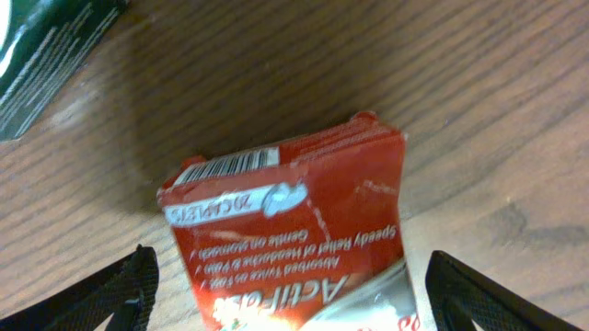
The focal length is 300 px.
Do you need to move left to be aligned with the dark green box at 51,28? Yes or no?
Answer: yes
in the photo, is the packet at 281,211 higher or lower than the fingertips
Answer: higher
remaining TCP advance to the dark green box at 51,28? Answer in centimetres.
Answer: roughly 1.7 centimetres
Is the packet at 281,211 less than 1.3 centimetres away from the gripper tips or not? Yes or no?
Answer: no
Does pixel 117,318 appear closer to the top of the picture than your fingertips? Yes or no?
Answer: no
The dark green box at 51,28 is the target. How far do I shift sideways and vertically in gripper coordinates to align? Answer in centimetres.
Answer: left by 6.6 centimetres, up by 7.1 centimetres
